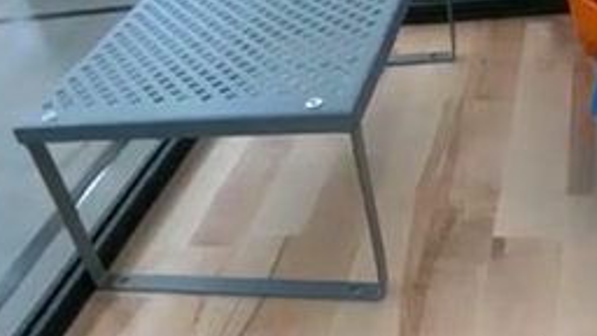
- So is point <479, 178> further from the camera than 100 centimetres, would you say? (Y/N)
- N.
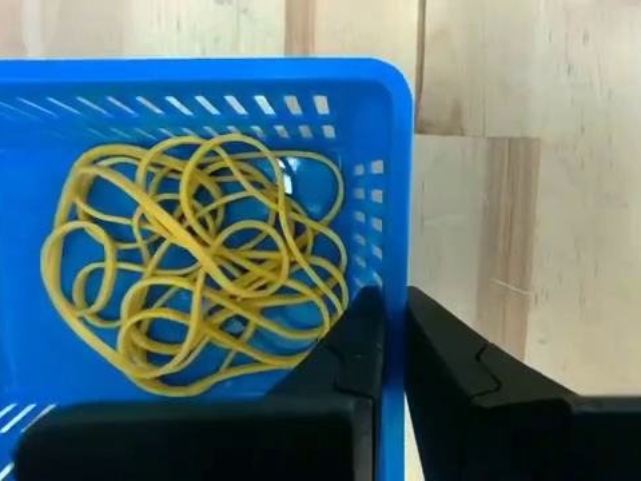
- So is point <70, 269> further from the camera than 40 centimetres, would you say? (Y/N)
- N.
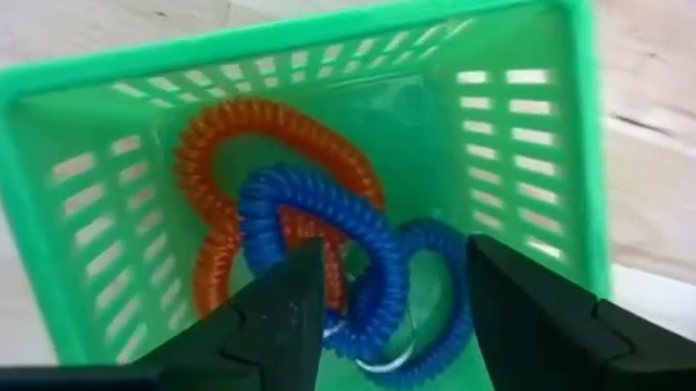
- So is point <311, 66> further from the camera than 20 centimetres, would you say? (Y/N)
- N.
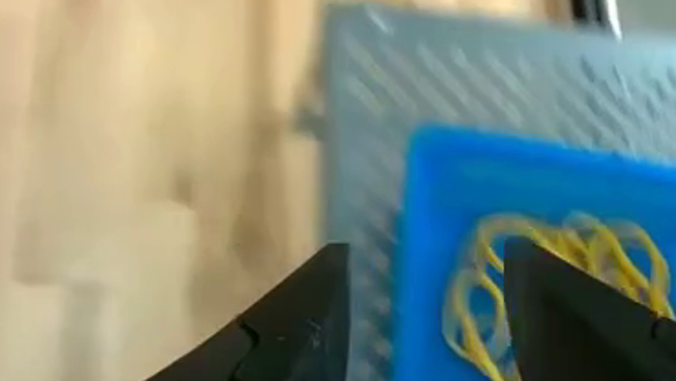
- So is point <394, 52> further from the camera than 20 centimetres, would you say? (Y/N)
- Y.
